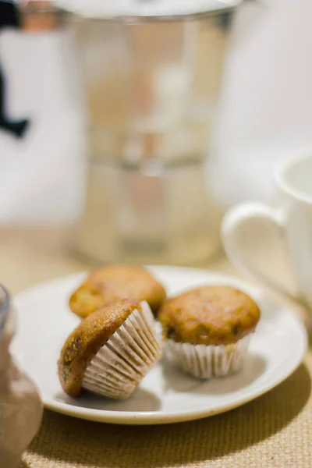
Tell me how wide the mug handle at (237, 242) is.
4 cm
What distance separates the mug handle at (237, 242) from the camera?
68 cm
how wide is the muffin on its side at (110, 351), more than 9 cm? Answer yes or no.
no
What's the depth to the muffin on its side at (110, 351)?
55 cm
